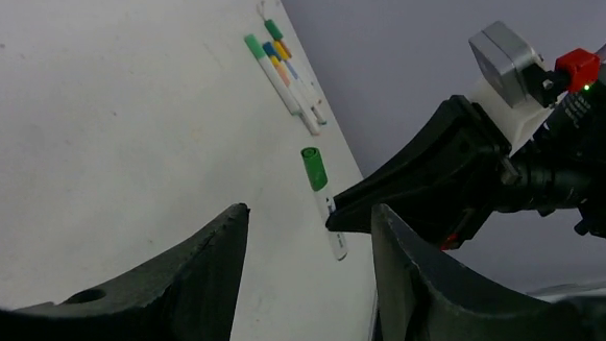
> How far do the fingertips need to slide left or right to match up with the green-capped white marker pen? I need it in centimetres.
0.7 centimetres to the left, approximately.
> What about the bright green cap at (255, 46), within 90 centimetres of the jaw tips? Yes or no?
Yes
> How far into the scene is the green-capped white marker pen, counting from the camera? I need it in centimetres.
25.3 centimetres, roughly.
